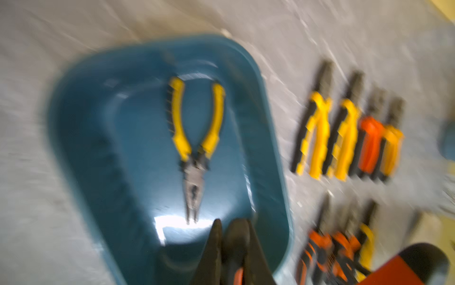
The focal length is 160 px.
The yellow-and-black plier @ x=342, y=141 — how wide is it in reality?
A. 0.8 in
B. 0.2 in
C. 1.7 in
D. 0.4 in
C
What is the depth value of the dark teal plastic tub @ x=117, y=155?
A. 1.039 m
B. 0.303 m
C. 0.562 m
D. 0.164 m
D
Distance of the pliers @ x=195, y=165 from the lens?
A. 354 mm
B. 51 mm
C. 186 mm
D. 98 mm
C
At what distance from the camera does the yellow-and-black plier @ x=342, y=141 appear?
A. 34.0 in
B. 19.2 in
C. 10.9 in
C
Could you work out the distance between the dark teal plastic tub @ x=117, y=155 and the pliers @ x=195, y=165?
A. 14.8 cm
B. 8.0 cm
B
